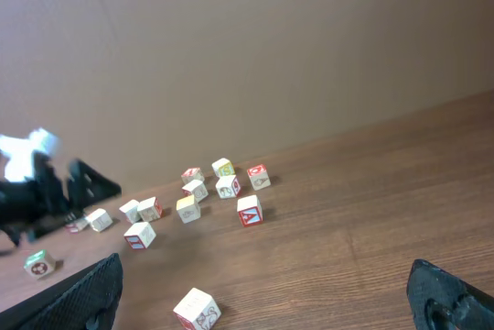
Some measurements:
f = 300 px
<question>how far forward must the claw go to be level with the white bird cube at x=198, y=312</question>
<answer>127 mm</answer>
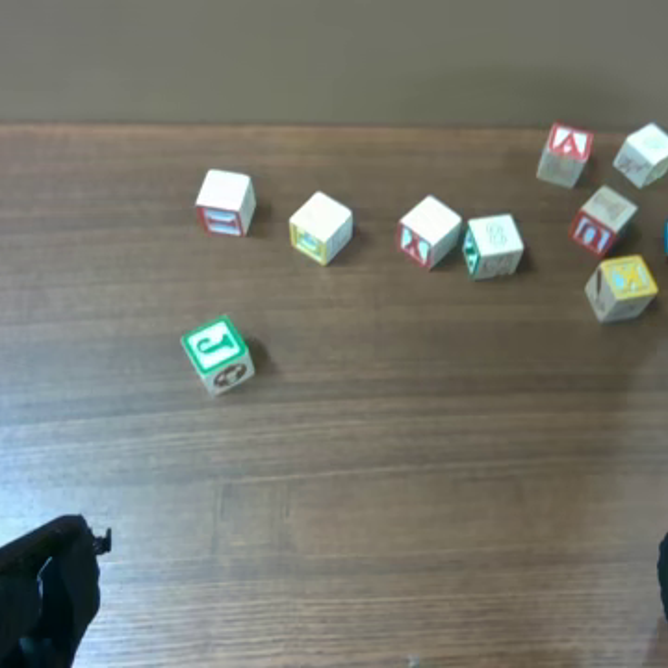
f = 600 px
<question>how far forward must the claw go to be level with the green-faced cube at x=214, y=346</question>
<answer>237 mm</answer>
